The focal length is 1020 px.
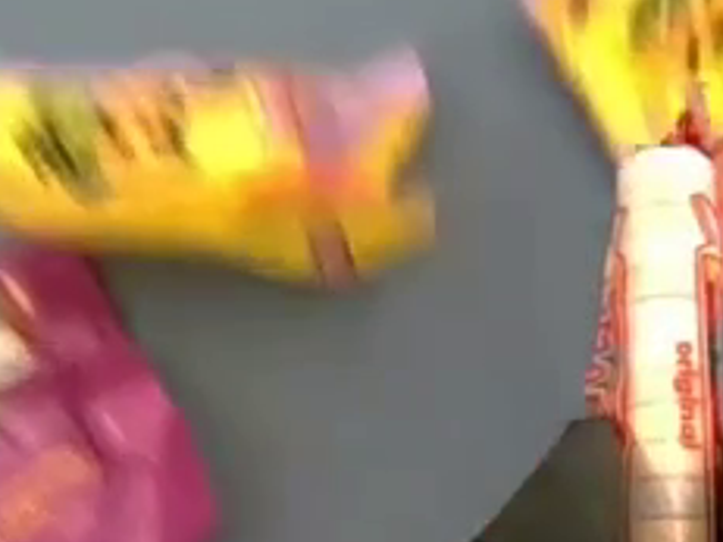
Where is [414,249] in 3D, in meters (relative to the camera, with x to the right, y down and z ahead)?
(0.010, -0.004, 0.179)

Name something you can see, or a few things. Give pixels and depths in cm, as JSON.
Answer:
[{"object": "thin pink-white stick", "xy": [668, 396], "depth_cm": 10.0}]

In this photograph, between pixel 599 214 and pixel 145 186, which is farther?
pixel 599 214

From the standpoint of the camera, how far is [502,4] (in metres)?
0.209

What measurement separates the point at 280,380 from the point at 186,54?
0.075 metres

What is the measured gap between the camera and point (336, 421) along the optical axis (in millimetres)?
164

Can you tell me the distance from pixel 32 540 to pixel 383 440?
0.050 meters

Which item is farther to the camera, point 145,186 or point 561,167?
point 561,167

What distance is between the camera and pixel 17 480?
15.9cm

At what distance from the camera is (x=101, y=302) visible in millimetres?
177

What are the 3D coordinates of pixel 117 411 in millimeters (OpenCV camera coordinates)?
(-35, 21, 165)

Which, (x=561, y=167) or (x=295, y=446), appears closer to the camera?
(x=295, y=446)

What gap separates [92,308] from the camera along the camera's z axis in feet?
0.578

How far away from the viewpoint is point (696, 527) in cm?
9.2

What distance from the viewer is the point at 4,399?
0.546 feet

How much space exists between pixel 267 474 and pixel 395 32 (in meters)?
0.094

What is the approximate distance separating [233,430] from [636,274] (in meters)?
0.079

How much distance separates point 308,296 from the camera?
177mm
